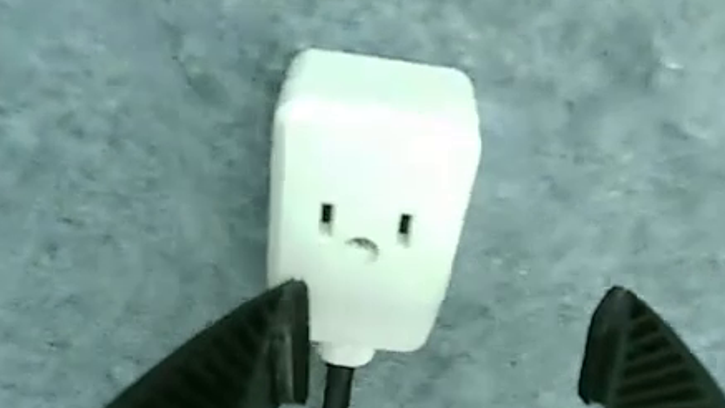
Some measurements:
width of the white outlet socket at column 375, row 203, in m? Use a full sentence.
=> The white outlet socket at column 375, row 203 has a width of 0.031 m.
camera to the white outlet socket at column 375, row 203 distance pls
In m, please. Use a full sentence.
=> Seen from the camera, the white outlet socket at column 375, row 203 lies at a depth of 0.116 m.
